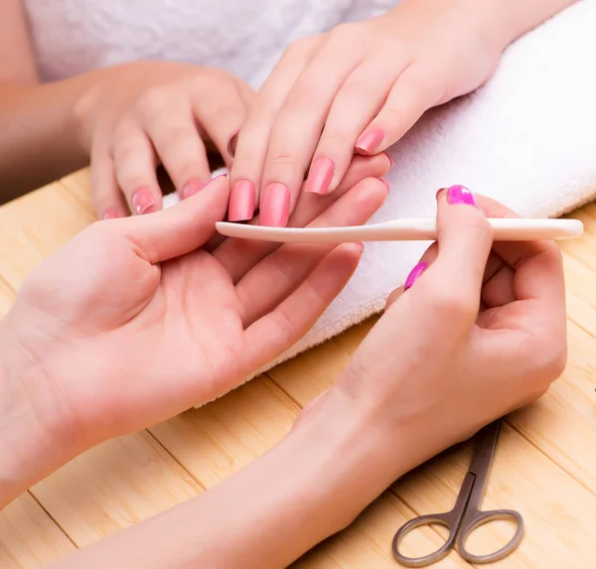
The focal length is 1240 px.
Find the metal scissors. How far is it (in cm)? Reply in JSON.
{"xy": [466, 511], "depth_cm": 47.6}
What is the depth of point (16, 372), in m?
0.518
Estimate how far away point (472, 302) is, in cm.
46.2
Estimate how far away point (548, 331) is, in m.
0.488
